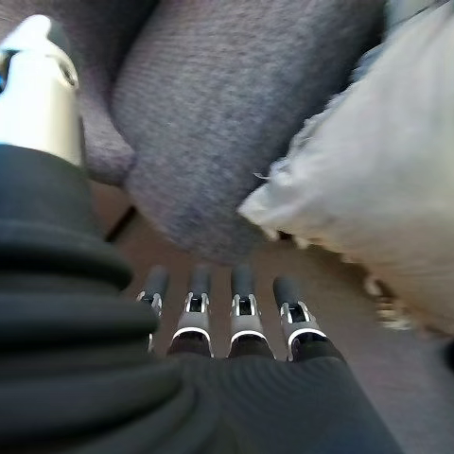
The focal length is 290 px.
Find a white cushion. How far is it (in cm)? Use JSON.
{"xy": [440, 180], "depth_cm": 29.6}
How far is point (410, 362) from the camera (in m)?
0.50
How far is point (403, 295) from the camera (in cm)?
42.1
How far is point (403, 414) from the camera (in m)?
0.48
